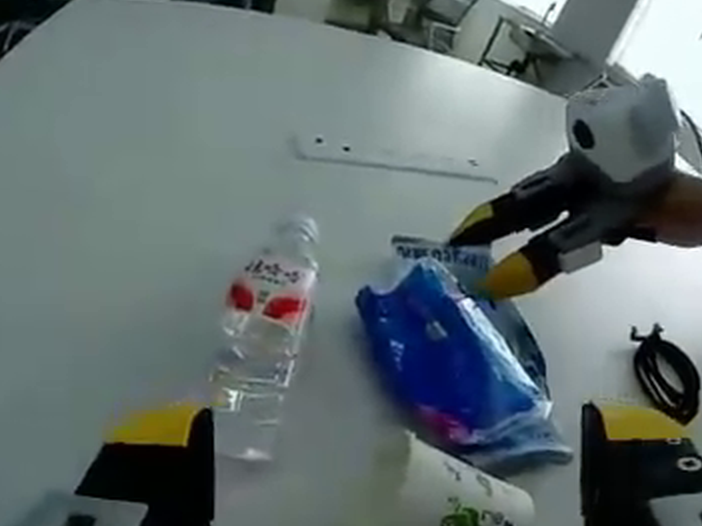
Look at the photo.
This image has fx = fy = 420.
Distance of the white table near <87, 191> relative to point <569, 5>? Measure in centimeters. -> approx 344.4 cm
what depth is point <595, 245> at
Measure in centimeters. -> 25.5 cm.
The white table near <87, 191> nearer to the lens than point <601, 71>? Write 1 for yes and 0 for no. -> 1
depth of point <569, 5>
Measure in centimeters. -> The camera is 247.1 cm from point <569, 5>.
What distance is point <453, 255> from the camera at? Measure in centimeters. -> Approximately 37.1 cm.
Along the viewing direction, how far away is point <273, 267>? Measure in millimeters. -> Point <273, 267> sits about 249 mm away.
